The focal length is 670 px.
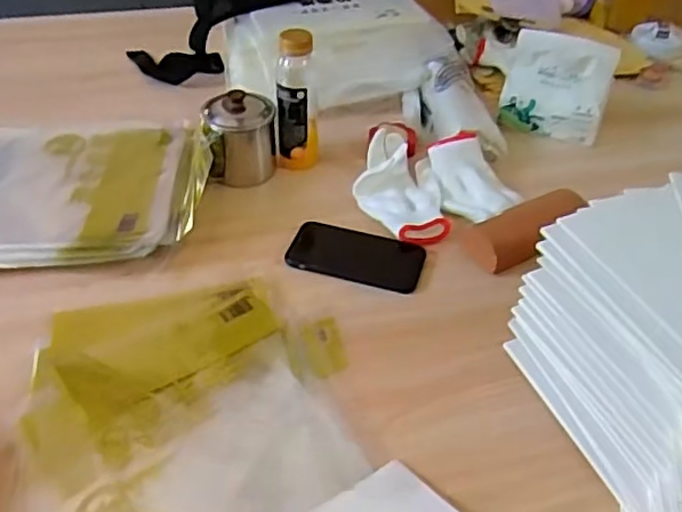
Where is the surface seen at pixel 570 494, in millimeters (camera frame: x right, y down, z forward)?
(193, 200, 559)

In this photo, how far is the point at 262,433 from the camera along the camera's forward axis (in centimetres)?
58.8

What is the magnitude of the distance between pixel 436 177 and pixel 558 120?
21.2cm

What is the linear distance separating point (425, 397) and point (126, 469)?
0.879ft

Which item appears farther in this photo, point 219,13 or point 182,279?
point 219,13

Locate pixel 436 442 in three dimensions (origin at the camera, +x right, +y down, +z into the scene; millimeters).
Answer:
(85, 165, 592)

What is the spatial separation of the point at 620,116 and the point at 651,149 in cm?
9.7

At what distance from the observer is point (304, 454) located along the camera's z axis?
0.576 metres

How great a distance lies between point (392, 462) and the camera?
0.569 meters

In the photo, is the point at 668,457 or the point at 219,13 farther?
the point at 219,13

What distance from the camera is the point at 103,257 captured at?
0.720 metres

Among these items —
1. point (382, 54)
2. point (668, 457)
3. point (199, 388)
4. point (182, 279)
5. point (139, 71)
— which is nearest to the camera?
point (668, 457)

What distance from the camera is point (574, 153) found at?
919 millimetres

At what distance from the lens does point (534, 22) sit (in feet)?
3.627

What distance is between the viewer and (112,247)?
0.726 meters

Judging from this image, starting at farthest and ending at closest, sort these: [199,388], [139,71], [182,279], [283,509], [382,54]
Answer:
[139,71] > [382,54] > [182,279] > [199,388] > [283,509]

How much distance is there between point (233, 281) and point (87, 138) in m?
0.309

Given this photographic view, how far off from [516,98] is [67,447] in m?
0.700

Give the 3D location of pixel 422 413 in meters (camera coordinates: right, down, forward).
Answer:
(0.074, 0.144, 0.614)

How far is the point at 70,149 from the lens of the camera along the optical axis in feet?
2.764

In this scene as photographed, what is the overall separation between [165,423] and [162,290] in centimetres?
16.2

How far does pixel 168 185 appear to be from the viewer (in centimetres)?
79.3

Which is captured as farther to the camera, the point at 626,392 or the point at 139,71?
the point at 139,71
